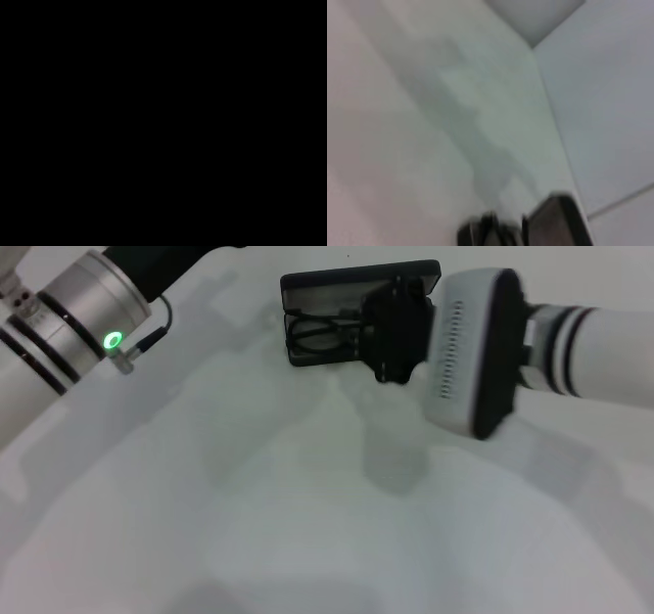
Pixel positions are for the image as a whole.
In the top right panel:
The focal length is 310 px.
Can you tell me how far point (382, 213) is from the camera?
0.708ft

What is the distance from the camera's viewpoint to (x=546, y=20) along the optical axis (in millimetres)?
671

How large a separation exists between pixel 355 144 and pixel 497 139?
18.9 cm

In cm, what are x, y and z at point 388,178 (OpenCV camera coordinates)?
(-8.0, 4.1, 23.6)

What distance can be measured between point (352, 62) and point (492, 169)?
175 mm

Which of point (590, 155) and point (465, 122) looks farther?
point (590, 155)

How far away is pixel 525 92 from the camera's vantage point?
0.54 metres

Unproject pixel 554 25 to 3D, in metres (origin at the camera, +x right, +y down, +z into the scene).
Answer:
(0.132, -0.213, 0.674)

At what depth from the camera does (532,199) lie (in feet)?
1.20

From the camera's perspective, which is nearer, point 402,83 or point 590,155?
point 402,83

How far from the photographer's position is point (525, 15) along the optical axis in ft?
2.16

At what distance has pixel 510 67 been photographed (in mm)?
556

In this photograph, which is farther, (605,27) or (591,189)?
(605,27)

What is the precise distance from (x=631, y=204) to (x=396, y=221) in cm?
30.2

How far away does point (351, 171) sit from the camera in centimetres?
21.7

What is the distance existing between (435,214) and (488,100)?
210 millimetres

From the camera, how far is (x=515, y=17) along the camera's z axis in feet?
2.17

